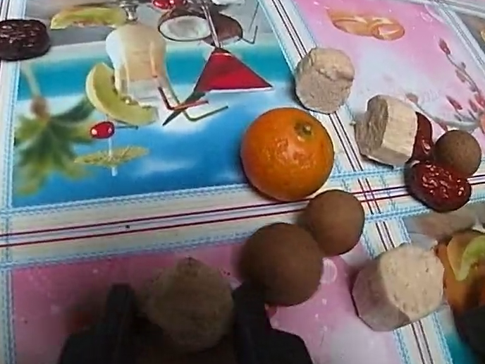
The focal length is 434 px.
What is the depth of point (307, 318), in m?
0.131
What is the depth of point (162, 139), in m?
0.163
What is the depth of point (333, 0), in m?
0.231
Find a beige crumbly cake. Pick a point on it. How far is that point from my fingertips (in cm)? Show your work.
Where the fingertips would meet: pixel (180, 303), depth: about 13.1 cm
Beige crumbly cake: pixel (187, 314), depth: about 10.8 cm
Ahead = object depth - fingertip depth = 10.8 - 13.1 = -2.3 cm
Right of the fingertips: about 0.2 cm
Down from the fingertips: about -0.3 cm
Distance = sqrt(ahead^2 + right^2 + down^2) = sqrt((-2.3)^2 + 0.2^2 + (-0.3)^2) = 2.3 cm
